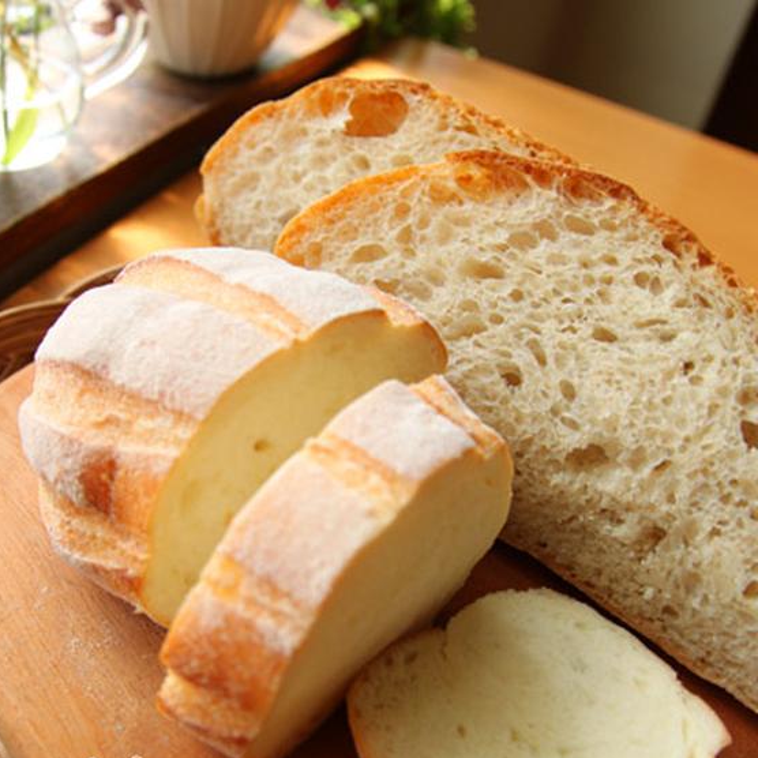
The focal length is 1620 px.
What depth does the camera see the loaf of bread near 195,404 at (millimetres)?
354 millimeters
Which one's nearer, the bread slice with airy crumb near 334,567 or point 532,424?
the bread slice with airy crumb near 334,567
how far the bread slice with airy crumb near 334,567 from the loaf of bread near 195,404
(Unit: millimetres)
51 millimeters
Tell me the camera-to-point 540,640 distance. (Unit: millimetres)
381 millimeters
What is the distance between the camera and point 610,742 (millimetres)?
361 millimeters
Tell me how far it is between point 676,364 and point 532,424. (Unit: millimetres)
39 millimeters
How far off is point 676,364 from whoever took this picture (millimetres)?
410 millimeters
